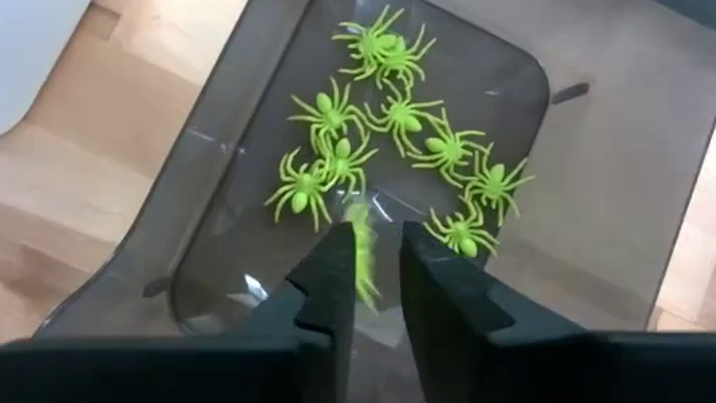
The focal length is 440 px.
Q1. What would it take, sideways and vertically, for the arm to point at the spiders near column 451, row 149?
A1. 35 millimeters to the right / 1 millimeter up

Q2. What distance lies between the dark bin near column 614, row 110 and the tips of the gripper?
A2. 151 millimeters

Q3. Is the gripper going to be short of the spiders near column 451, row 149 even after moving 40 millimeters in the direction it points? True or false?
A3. true

